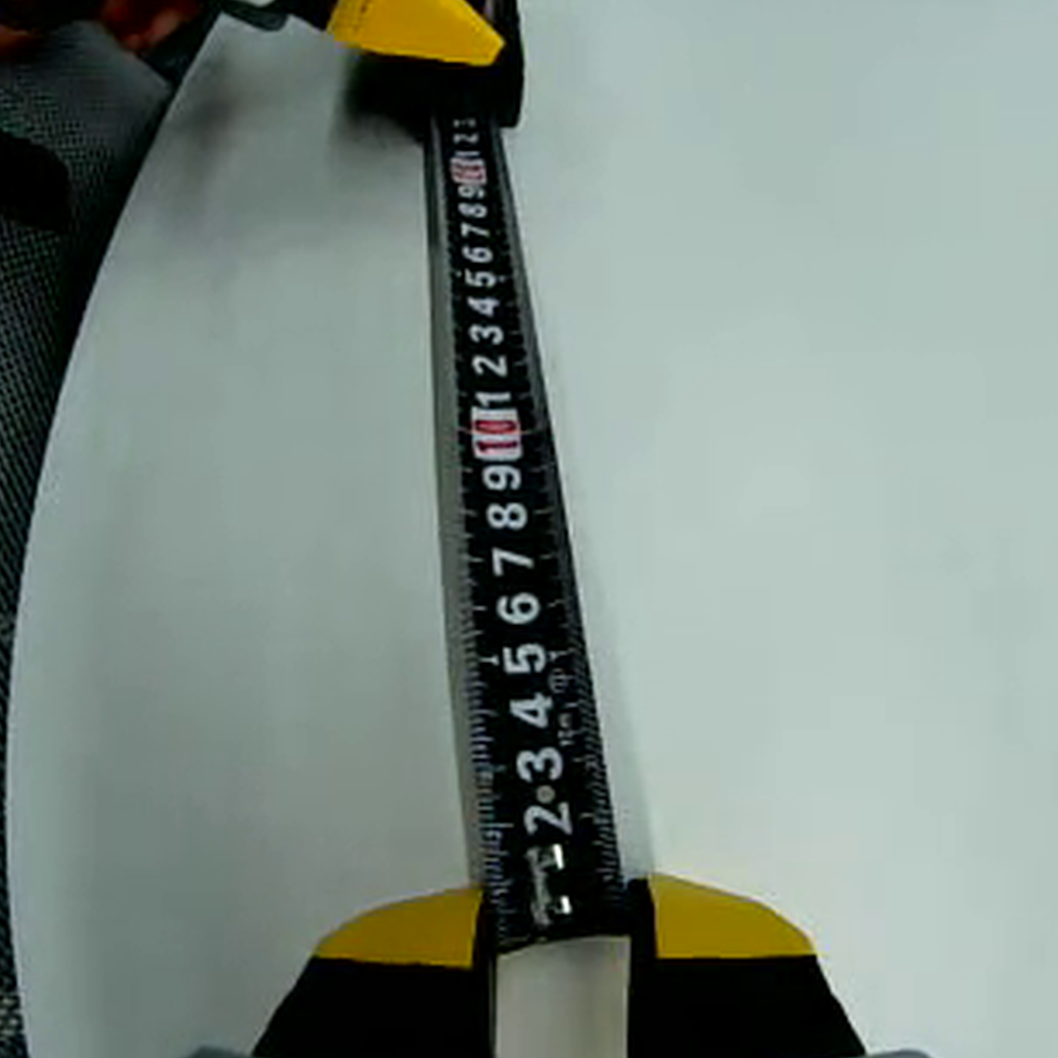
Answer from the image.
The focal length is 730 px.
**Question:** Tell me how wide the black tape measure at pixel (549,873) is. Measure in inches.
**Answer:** Around 0.9 in, I'd say.

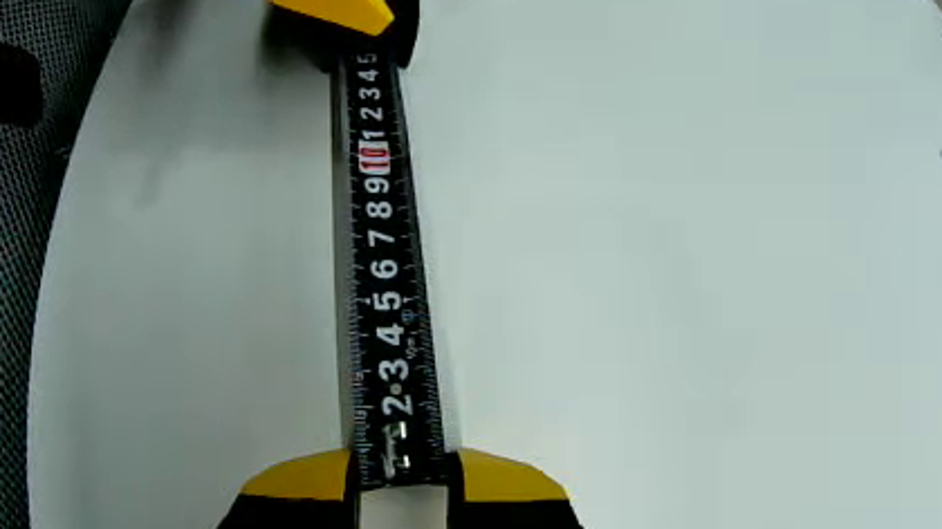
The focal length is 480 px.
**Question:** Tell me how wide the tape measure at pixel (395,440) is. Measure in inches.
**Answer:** Around 0.8 in, I'd say.

